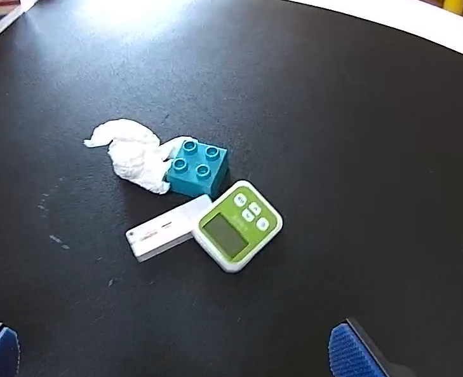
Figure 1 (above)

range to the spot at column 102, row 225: 25.0 cm
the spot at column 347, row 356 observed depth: 10.1 cm
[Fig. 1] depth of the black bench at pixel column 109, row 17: 40.0 cm
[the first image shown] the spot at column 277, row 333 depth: 20.8 cm
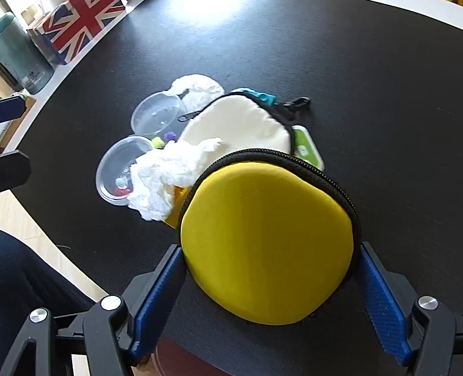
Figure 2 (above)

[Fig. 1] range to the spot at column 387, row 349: 19.9 cm
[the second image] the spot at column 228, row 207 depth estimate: 10.2 cm
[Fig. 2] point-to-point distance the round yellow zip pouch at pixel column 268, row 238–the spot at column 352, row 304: 9.9 cm
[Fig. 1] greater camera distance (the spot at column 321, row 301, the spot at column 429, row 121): the spot at column 429, row 121
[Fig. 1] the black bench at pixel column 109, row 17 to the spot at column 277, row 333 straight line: 37.3 cm
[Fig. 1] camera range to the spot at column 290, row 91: 31.4 cm
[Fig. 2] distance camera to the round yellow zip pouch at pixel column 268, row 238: 9.9 cm
